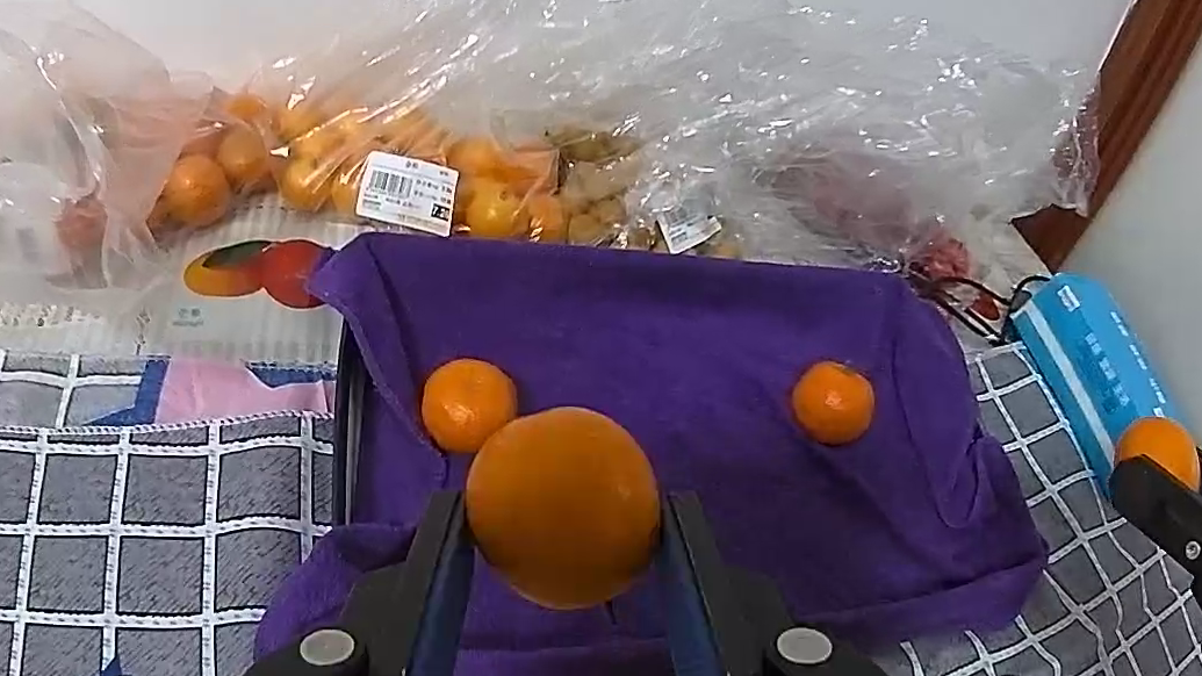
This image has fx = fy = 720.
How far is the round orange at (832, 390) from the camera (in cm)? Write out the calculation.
Physical size: about 4.0 cm
Opposite edges: (832, 361), (832, 444)
Apparent size = 444 - 361 = 83 px
Depth = focal length * physical size / apparent size = 720 * 4.0 / 83 = 34.7 cm
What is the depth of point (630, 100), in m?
0.394
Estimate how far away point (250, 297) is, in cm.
33.5
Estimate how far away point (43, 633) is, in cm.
20.1
